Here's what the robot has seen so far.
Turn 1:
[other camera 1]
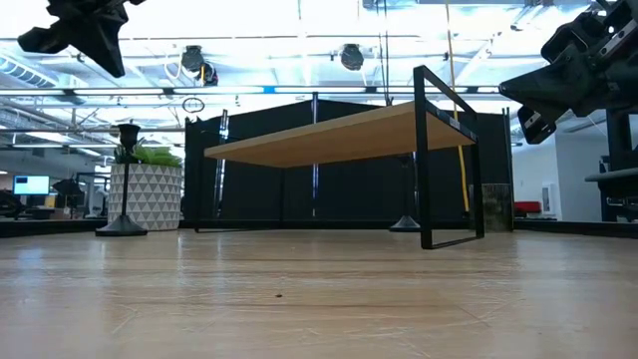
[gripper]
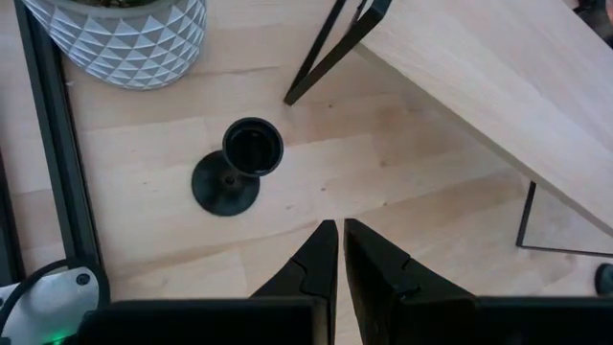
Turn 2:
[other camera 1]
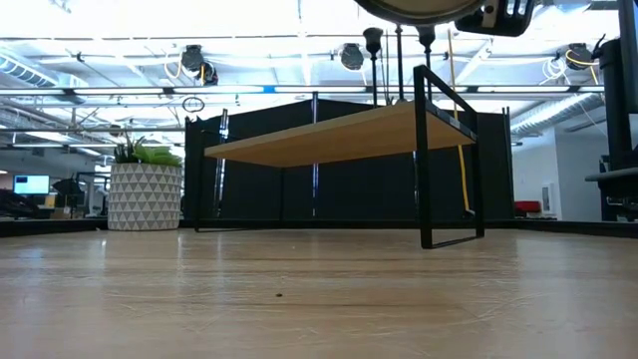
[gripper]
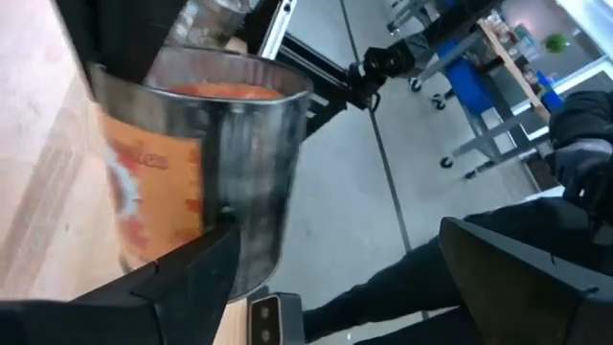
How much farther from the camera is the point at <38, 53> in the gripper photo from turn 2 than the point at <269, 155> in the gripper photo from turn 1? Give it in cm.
10.6
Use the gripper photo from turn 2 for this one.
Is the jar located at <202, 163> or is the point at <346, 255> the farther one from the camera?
point at <346, 255>
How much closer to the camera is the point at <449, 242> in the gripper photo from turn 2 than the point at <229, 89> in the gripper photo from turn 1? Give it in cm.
23.4
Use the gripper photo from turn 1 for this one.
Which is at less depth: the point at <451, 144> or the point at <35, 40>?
point at <35, 40>
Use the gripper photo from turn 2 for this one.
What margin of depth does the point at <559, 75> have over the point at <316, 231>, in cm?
191.0
